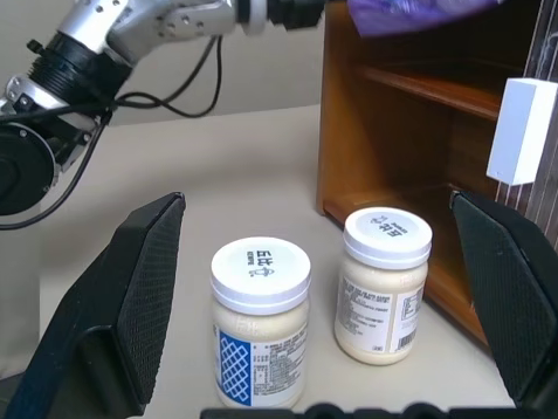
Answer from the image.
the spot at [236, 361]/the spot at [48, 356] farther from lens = the spot at [236, 361]
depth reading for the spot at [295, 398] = 28 centimeters
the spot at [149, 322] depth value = 8 centimeters
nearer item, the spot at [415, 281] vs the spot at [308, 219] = the spot at [415, 281]
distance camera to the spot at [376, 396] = 29 centimeters
